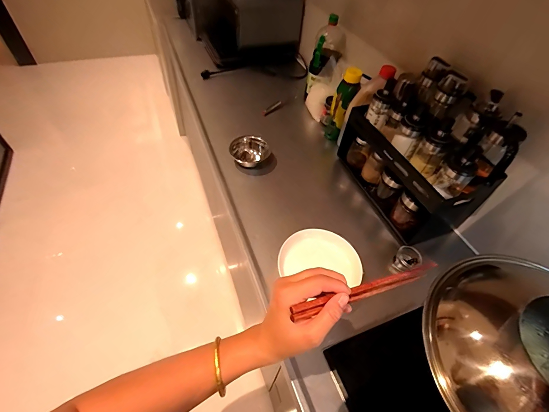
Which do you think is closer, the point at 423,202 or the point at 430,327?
the point at 430,327

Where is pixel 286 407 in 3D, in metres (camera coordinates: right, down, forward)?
(0.051, 0.863, 1.227)

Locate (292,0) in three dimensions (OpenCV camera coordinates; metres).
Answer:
(0.084, -0.961, 1.342)

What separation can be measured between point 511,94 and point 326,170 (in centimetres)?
57.8

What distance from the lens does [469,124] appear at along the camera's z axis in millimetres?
654

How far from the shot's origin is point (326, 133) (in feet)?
3.524

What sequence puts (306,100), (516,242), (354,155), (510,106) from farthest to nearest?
(306,100)
(354,155)
(516,242)
(510,106)

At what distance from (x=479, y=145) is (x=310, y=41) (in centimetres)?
109.2

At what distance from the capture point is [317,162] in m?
1.112

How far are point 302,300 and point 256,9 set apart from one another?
4.540 feet

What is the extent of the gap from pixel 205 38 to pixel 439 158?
4.470 feet

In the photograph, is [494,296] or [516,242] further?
[516,242]

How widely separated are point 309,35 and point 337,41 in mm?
353

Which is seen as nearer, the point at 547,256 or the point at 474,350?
the point at 474,350

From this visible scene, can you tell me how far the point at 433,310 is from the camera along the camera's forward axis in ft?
1.616

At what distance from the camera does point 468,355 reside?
18.79 inches

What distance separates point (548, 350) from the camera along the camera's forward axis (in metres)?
0.408

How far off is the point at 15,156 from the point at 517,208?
8.858 feet

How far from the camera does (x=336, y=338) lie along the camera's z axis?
61.6 cm

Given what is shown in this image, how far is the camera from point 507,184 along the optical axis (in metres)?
0.685

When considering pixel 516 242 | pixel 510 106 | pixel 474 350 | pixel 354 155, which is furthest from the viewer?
pixel 354 155

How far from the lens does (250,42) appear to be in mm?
1347

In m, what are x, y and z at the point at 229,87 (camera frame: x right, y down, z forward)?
(-0.213, -0.565, 1.369)
